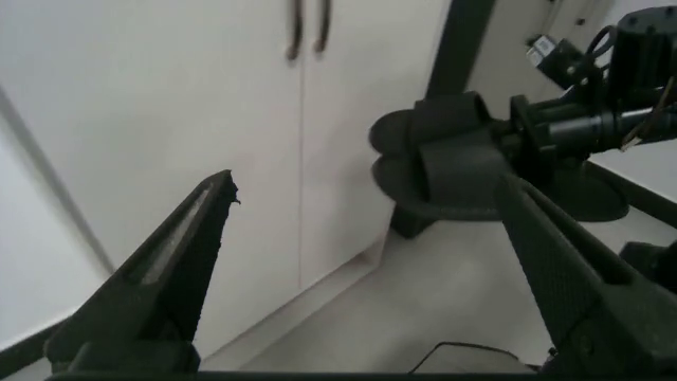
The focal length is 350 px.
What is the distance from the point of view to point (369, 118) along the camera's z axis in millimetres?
588

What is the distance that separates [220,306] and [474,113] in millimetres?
491

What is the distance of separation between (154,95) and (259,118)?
12.8 cm

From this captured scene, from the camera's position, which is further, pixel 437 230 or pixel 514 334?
pixel 437 230

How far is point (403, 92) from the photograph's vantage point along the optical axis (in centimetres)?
62.4

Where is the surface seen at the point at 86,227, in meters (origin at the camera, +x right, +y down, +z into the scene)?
(-0.243, 0.033, 0.332)

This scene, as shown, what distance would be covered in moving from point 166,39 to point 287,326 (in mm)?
721

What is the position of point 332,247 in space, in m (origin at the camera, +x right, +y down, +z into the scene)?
(-0.006, 0.118, 0.755)

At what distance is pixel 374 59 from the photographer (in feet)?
1.711

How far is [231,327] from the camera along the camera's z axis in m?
0.642

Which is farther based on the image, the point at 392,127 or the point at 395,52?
the point at 395,52

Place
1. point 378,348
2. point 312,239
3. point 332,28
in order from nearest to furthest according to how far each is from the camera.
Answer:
point 332,28 < point 312,239 < point 378,348

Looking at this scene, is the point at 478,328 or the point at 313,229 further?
the point at 478,328

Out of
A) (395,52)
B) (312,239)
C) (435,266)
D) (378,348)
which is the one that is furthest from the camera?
(435,266)

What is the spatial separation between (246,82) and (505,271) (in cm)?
101.5

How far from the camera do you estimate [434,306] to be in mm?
957

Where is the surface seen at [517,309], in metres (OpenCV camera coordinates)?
(0.537, 0.342, 0.996)

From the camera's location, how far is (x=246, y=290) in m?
0.616

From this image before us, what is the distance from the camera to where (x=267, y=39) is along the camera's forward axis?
1.227ft

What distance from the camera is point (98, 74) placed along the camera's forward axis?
0.276m

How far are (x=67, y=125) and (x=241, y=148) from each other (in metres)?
0.181

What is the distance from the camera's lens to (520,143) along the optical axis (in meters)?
0.330

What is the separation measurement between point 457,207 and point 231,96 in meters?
0.264
